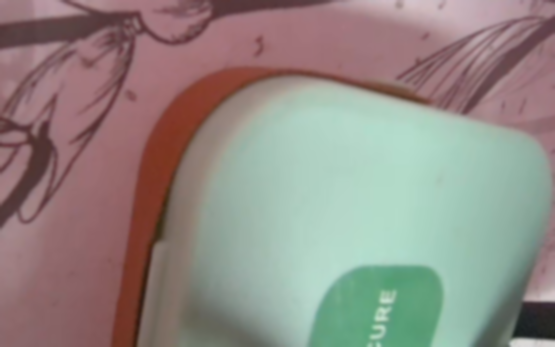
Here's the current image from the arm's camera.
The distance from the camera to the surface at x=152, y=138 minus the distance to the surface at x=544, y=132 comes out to -84 millimetres.
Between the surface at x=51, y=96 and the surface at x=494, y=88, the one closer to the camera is the surface at x=51, y=96.
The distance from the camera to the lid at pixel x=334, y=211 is 86 millimetres.
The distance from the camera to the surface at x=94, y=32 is 80 millimetres.
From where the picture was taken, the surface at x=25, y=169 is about 78 millimetres away.
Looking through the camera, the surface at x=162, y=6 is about 86 millimetres away.
